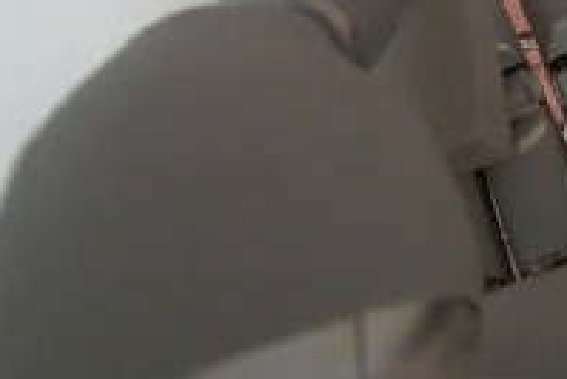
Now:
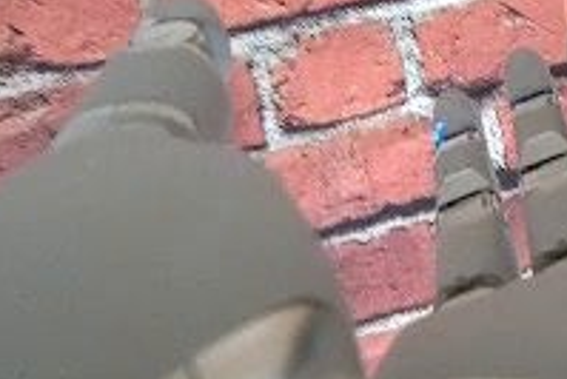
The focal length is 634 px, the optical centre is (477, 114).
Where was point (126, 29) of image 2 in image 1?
hidden
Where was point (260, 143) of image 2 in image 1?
hidden
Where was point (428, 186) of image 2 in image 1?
hidden
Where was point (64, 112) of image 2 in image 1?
hidden
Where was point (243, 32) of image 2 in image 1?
hidden
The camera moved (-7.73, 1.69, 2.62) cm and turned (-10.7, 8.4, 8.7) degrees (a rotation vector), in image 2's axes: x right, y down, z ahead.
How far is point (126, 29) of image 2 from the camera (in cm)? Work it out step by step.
Same point in image 1: hidden, so can't triangulate
Depth ≈ 39.2 cm
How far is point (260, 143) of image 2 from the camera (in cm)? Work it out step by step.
Same point in image 1: hidden, so can't triangulate
Depth ≈ 41.8 cm
